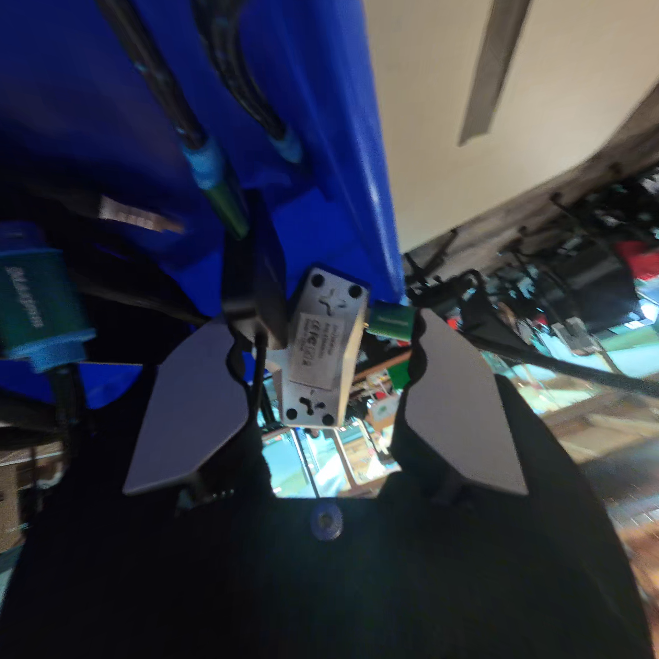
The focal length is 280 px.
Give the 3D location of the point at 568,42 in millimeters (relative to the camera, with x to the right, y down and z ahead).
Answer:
(142, -171, 164)

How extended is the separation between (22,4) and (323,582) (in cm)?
16.6

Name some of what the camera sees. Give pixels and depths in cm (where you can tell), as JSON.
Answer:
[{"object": "green HDMI plug", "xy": [390, 321], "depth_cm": 14.7}, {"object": "braided cable", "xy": [221, 199]}, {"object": "larger green plug", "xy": [39, 307], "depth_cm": 8.4}, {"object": "black plug", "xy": [253, 296], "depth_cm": 9.9}, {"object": "silver switch", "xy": [321, 356], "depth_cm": 14.6}, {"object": "blue bin", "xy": [321, 142]}]

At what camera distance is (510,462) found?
6.3 cm

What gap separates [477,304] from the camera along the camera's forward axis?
1.60m

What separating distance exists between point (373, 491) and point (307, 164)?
448.5cm

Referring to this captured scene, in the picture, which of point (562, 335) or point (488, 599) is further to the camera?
point (562, 335)

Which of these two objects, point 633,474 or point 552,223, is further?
point 633,474

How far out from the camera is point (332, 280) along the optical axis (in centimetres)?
14.6

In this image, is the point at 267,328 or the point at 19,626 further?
the point at 267,328

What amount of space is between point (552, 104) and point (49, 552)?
338 mm

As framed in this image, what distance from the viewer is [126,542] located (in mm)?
49

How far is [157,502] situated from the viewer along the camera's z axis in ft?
0.18

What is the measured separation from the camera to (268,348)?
130 millimetres

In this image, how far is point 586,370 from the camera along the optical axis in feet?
0.44

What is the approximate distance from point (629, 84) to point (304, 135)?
28.8cm

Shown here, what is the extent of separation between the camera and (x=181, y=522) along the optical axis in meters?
0.05

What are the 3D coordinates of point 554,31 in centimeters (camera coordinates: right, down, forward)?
(12.6, -16.7, 15.5)
